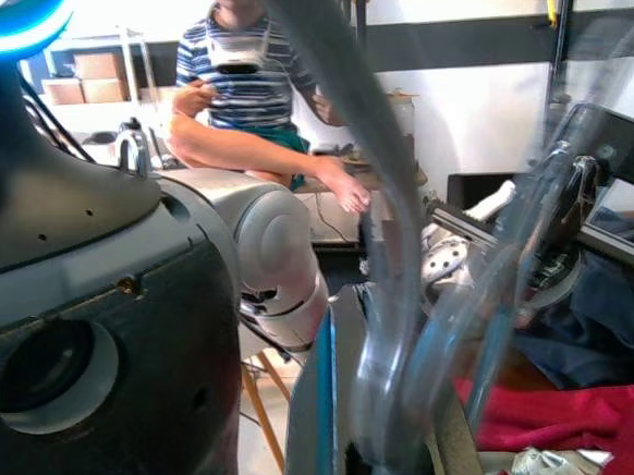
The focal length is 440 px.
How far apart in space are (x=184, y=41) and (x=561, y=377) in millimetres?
1355

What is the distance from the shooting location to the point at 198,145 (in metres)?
1.270

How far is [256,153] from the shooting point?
1.280 meters

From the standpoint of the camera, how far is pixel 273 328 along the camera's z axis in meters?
0.352

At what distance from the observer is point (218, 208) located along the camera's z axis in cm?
25.4

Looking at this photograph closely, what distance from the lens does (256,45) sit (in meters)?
1.336

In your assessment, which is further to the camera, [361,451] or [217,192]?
[217,192]

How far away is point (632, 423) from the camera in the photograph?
1.215 ft

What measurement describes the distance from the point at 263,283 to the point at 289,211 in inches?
2.01

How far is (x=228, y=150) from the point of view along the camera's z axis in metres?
1.277

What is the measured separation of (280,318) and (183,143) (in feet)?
3.422

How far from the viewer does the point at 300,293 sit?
1.071ft

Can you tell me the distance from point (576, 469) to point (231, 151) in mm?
1123

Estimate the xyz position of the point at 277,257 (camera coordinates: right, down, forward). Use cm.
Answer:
(-2.6, 1.3, 28.6)

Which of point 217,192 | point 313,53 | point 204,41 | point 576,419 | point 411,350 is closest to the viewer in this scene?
point 313,53

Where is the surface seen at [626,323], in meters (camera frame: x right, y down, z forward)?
(0.365, 0.101, 0.511)

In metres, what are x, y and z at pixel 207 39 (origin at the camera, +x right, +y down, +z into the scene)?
(-0.334, -0.603, 1.352)

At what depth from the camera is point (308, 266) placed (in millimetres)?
317

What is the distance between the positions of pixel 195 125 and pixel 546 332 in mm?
1061

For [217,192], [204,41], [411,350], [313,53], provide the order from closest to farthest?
[313,53] → [411,350] → [217,192] → [204,41]

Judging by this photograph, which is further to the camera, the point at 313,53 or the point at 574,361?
the point at 574,361

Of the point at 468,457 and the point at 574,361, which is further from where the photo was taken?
the point at 574,361

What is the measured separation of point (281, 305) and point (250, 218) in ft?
0.290
